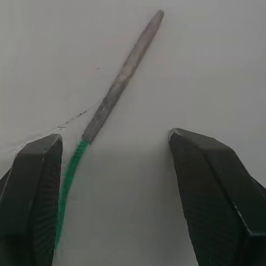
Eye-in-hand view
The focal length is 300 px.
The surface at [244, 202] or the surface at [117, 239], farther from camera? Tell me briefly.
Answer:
I'd go with the surface at [117, 239].
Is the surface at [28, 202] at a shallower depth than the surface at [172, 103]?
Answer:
Yes.
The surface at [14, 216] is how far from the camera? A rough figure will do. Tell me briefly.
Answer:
Roughly 2 inches from the viewpoint.
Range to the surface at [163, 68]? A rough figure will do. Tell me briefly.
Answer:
Estimated at 4 inches.
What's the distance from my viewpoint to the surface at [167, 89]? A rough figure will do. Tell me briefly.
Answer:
4 inches from the camera.
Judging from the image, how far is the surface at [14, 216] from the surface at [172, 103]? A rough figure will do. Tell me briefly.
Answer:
Close to 3 inches.
